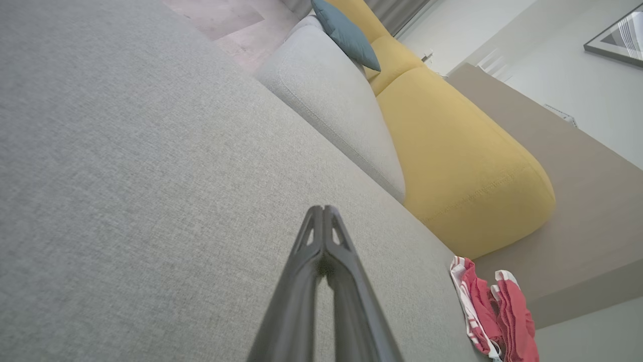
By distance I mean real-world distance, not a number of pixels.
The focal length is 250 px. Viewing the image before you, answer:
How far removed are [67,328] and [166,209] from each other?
0.079 metres

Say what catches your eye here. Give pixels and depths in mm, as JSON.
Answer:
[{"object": "blue pillow", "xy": [346, 33], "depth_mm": 1500}, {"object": "garment", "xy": [490, 314], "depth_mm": 411}]

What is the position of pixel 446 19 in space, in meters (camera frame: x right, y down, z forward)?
(1.180, -1.632, 2.259)

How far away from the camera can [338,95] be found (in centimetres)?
71.9

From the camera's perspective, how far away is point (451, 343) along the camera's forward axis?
329mm

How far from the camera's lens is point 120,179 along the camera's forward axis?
155 millimetres

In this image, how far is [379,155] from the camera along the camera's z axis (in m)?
0.724

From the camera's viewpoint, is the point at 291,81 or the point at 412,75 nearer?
the point at 291,81

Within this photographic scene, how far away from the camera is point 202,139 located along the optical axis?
22.1cm

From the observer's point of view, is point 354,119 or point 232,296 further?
point 354,119

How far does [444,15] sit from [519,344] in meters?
2.911

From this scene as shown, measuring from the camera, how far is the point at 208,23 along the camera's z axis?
1.217 metres

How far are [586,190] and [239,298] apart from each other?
1052mm

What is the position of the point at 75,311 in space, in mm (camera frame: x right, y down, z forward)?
(-120, 58, 113)

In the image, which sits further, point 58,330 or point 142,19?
point 142,19

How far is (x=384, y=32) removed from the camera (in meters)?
2.489

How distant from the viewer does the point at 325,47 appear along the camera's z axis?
3.501 feet

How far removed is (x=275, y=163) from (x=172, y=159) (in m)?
0.109
